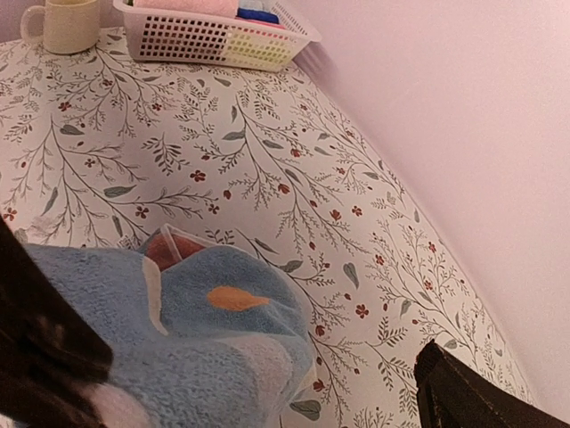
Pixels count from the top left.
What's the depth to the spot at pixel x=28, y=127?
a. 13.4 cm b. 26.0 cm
b. 26.0 cm

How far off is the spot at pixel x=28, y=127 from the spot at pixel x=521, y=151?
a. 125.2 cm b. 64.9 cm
b. 64.9 cm

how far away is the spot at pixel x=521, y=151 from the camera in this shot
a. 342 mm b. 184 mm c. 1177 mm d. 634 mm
a. 342 mm

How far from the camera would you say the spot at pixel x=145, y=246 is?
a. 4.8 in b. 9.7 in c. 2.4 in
b. 9.7 in

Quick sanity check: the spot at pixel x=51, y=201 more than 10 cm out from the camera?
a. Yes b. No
a. Yes

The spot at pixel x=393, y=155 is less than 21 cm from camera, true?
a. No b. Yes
a. No

